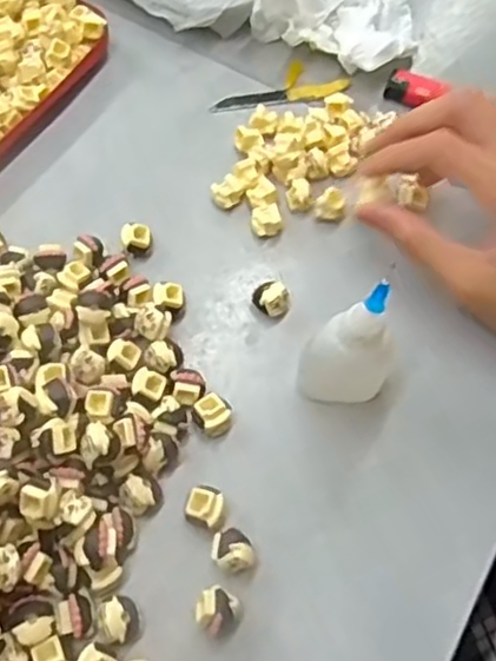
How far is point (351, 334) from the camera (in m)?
0.285
